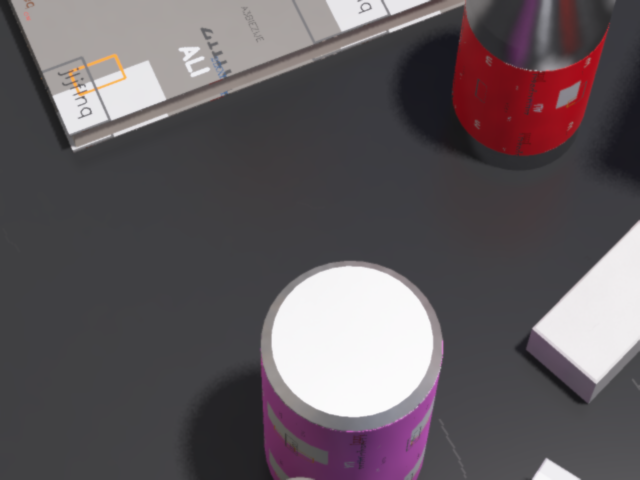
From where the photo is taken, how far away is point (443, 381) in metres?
0.85

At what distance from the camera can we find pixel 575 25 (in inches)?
31.16

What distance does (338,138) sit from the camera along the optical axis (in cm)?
89.8

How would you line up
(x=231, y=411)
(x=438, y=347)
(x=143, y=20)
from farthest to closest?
1. (x=143, y=20)
2. (x=231, y=411)
3. (x=438, y=347)

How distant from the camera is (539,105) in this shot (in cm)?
83.7

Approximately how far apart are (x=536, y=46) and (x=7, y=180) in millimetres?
246

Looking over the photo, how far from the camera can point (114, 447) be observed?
83.8 cm

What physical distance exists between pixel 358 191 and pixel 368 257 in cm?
3.2

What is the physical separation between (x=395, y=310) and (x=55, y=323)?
19.0 centimetres

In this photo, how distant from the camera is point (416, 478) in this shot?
32.58 inches

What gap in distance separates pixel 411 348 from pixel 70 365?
187mm

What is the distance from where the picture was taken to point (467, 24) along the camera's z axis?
822 mm

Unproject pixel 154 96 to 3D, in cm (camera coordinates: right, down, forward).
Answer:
(-7.3, -6.3, 88.7)

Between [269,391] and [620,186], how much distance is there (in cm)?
23.0

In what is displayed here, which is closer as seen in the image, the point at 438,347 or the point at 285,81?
the point at 438,347

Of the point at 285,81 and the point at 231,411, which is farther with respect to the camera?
the point at 285,81

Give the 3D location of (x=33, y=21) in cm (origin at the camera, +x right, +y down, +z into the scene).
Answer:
(-12.8, -9.7, 90.2)

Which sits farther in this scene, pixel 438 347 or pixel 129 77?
pixel 129 77

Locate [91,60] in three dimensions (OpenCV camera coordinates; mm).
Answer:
(-101, -79, 894)

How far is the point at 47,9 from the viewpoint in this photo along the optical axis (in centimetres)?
90.4

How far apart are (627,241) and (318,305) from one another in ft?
0.58

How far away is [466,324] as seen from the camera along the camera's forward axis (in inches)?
33.96

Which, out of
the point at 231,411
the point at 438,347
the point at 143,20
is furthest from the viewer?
the point at 143,20
